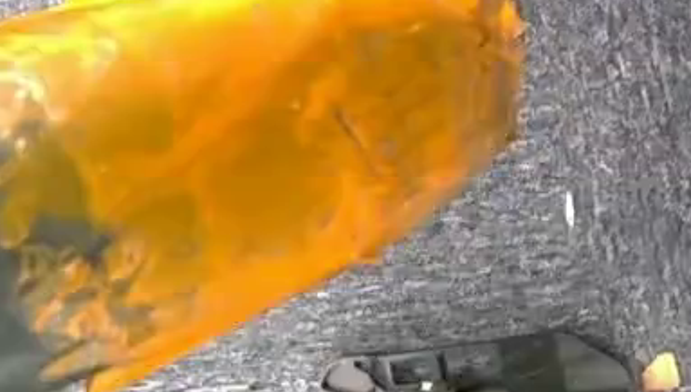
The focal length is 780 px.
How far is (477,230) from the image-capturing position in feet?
1.973

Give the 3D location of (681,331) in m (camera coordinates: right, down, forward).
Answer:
(0.224, 0.090, 0.559)

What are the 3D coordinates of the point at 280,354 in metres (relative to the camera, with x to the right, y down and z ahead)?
(-0.057, 0.132, 0.659)

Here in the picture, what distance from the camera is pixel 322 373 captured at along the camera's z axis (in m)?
0.647

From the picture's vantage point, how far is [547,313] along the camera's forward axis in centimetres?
58.7

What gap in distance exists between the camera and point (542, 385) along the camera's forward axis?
1.893 ft

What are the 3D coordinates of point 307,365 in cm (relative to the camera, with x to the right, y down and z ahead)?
(-3.4, 13.8, 65.1)

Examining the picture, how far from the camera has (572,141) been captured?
0.577m

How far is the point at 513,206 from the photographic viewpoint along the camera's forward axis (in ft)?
1.943

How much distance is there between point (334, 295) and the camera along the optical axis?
642 millimetres

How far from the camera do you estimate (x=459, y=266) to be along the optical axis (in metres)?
0.606

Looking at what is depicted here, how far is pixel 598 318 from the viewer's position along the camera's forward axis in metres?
0.576
